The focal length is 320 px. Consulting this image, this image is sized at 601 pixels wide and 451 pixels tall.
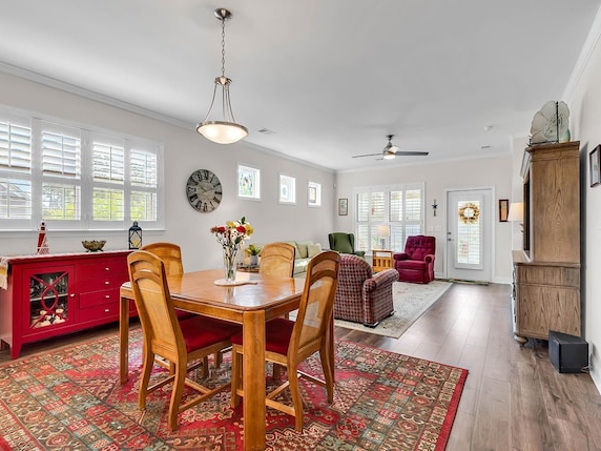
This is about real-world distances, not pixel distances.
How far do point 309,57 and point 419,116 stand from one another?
226 centimetres

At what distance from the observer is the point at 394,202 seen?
26.3 ft

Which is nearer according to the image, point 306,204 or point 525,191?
point 525,191

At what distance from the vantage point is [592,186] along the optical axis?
2636 mm

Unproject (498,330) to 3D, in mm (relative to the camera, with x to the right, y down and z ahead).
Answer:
(2303, 1220, 3649)

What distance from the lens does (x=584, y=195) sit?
9.54 feet

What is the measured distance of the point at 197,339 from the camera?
2.10 metres

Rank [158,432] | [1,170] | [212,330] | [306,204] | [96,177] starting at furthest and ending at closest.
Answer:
[306,204] > [96,177] > [1,170] > [212,330] > [158,432]

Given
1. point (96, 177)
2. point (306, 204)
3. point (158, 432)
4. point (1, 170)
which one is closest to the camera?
point (158, 432)

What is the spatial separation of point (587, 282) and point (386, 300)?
2.02 m

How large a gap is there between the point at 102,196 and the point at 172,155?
116 cm

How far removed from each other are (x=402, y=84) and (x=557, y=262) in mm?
2389

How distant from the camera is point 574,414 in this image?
6.66ft

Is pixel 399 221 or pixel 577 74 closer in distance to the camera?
pixel 577 74

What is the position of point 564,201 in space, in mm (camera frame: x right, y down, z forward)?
(2481, -227, 2934)

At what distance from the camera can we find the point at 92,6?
2312 mm

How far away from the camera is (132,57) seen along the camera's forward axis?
3.00m

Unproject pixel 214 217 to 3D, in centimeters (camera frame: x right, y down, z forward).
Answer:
(-143, -14, 536)

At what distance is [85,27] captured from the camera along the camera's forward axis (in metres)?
2.56

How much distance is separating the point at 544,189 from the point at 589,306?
1.10 m

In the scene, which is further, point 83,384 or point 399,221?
point 399,221

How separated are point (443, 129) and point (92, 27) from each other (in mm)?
4775

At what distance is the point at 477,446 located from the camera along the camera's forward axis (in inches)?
69.4
